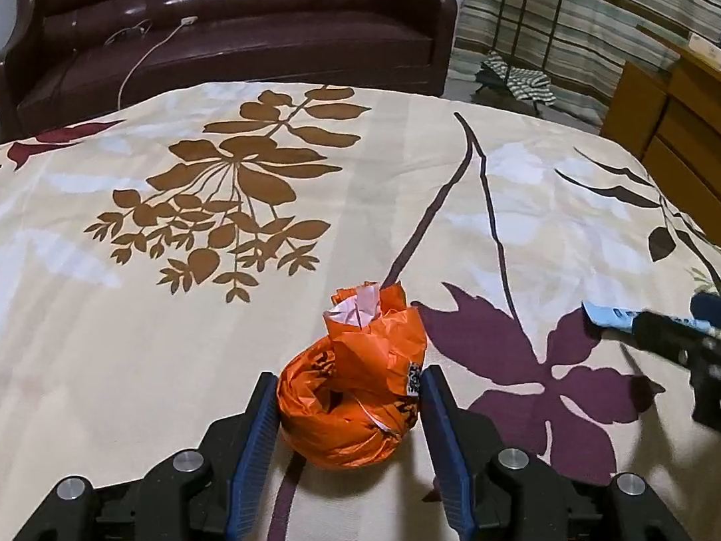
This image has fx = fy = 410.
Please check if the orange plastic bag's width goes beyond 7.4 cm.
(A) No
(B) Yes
A
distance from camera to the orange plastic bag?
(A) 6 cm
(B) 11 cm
B
